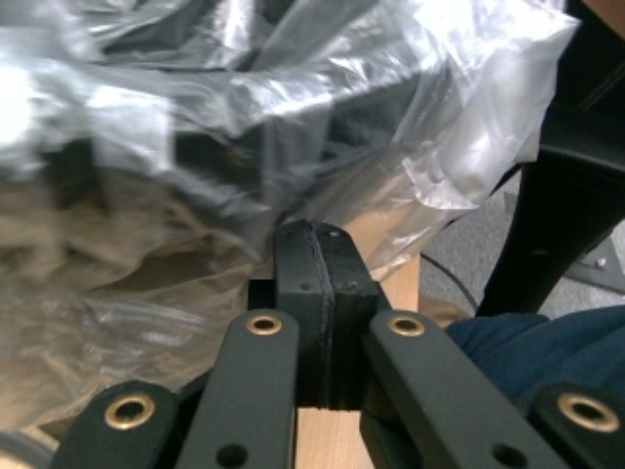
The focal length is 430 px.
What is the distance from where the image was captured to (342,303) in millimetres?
79

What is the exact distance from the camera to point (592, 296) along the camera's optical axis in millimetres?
1233

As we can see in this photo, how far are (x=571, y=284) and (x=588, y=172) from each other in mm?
1011

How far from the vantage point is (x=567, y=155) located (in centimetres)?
36.5

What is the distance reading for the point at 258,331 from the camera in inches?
2.67

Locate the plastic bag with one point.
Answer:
(151, 196)

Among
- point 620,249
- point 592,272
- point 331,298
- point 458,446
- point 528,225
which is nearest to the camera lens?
point 458,446

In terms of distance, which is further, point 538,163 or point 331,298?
point 538,163

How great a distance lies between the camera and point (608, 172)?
36.7cm

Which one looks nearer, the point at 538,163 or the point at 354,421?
the point at 354,421

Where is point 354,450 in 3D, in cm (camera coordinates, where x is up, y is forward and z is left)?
(-14.6, 28.9, -2.8)

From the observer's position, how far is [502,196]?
144.5 centimetres

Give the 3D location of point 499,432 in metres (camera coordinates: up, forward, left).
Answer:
(-0.022, 0.050, -0.021)

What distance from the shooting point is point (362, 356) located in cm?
7.9

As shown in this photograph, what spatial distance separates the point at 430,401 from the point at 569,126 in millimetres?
412

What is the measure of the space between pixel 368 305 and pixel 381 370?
0.052ft

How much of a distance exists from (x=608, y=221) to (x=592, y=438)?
44.1 cm

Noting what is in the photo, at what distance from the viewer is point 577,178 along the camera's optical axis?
1.240 ft
